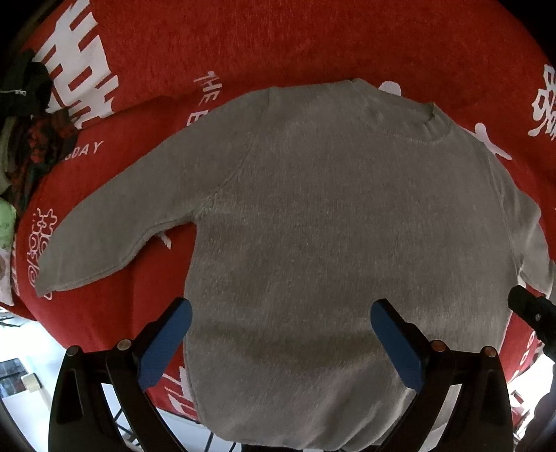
Query: Between the point at x=425, y=263 and the point at x=425, y=105, what's closest to the camera?
A. the point at x=425, y=105
B. the point at x=425, y=263
Result: B
Query: What distance separates the small grey long-sleeved sweater located at x=313, y=226 from the camera?
A. 0.385 metres
B. 0.193 metres
C. 0.096 metres
D. 0.768 metres
Result: B
Query: So how far away from us is the point at x=138, y=235 in this picture?
A. 0.332 metres
B. 0.211 metres
Result: B
